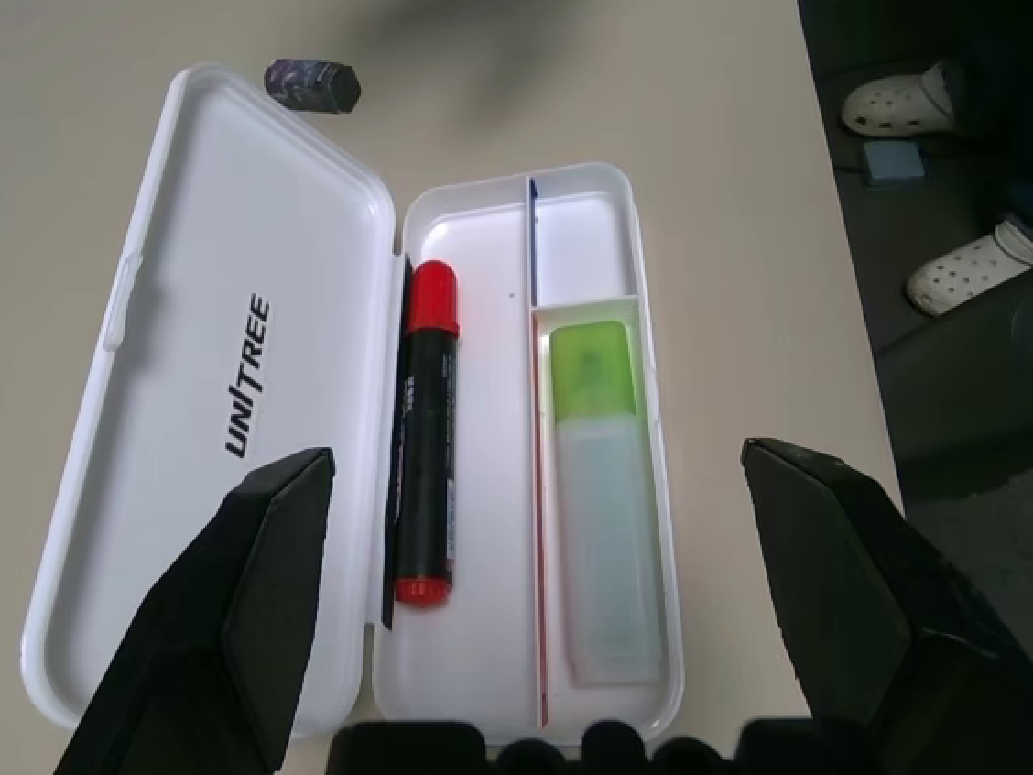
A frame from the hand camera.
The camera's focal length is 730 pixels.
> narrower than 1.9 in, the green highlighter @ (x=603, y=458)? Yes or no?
Yes.
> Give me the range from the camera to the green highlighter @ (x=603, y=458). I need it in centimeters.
23.2 cm.
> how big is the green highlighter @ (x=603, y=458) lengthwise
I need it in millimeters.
118 mm.
